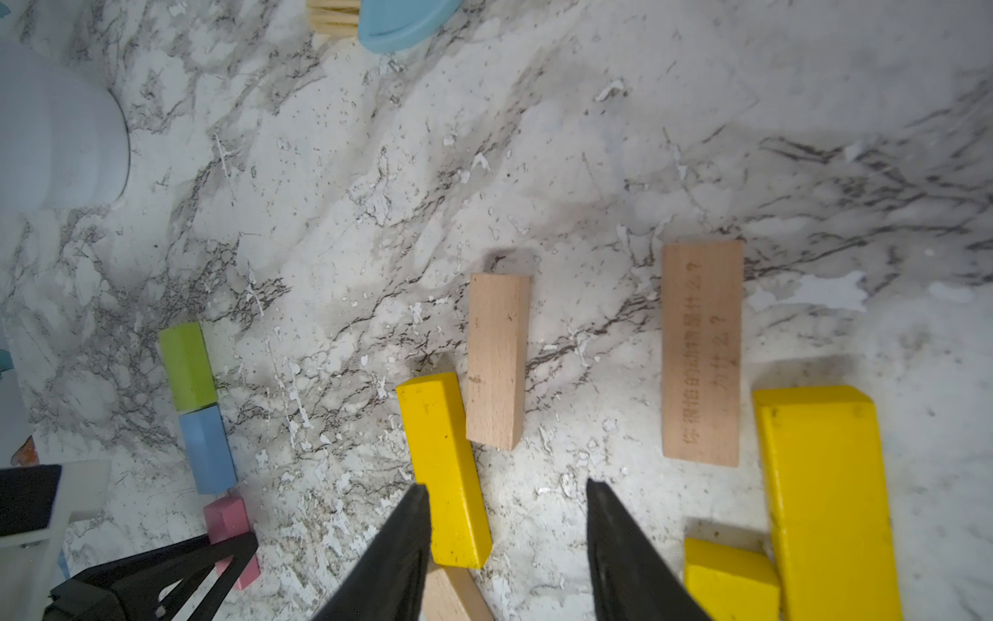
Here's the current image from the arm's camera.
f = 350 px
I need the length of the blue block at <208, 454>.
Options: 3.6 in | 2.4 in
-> 2.4 in
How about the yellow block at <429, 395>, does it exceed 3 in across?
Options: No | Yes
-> No
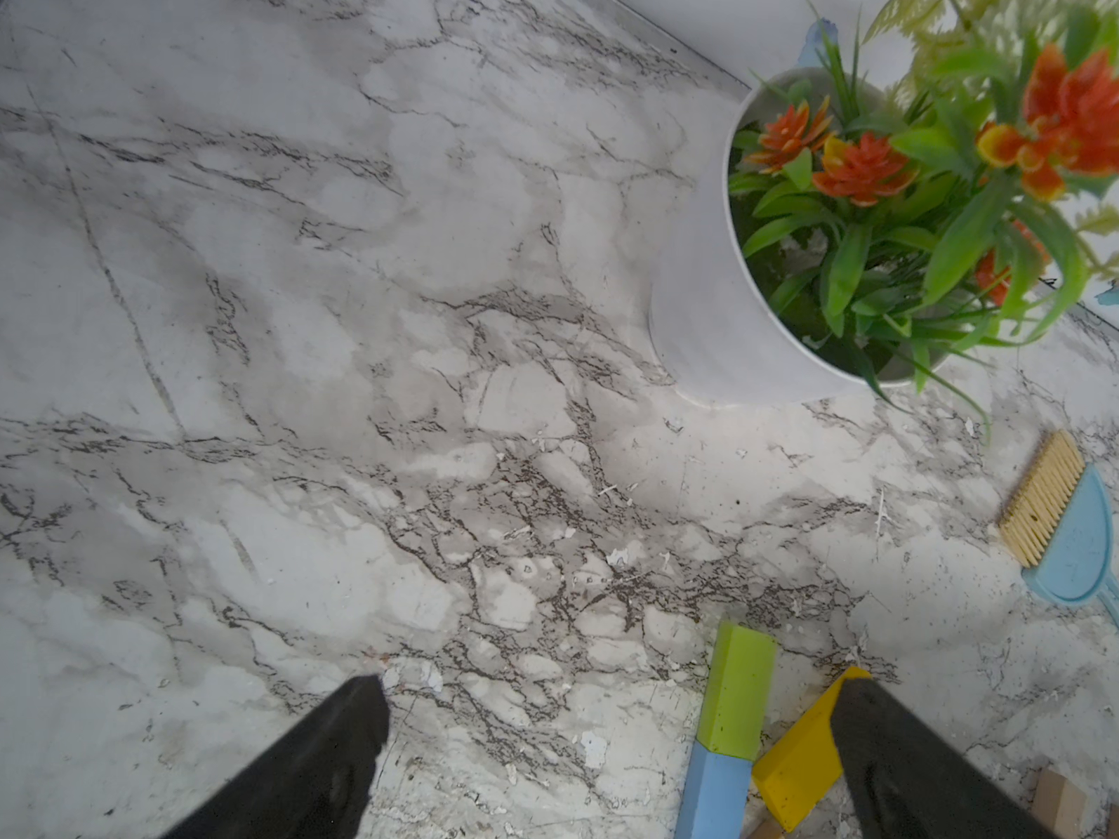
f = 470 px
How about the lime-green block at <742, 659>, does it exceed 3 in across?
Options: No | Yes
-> No
